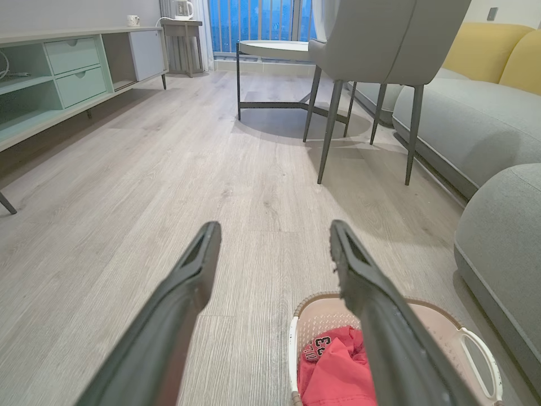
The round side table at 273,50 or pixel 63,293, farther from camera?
The round side table at 273,50.
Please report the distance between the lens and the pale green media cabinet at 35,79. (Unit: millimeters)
1105 millimeters.
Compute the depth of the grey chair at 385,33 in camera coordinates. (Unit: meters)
0.818 meters.
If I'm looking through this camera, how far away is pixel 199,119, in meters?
1.753 meters.
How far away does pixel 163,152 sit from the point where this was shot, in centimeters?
134.8 centimeters.
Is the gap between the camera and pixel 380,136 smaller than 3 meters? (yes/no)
Yes.
